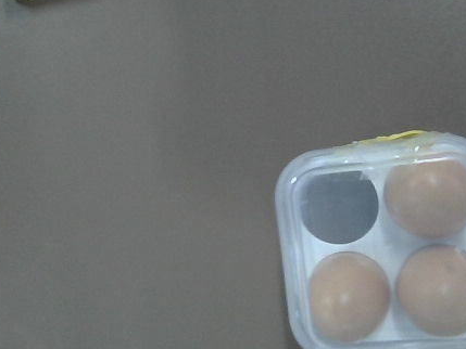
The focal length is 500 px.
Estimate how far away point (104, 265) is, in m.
0.338
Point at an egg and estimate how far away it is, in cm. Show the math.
Position in the image: (350, 289)
Edges: (350, 251), (350, 340)
Size in pixels = 340 - 251 = 89 px
Physical size: about 4.3 cm
Depth = focal length * physical size / size in pixels = 500 * 4.3 / 89 = 24.2 cm
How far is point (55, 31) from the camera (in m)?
0.347
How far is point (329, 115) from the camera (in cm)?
29.5
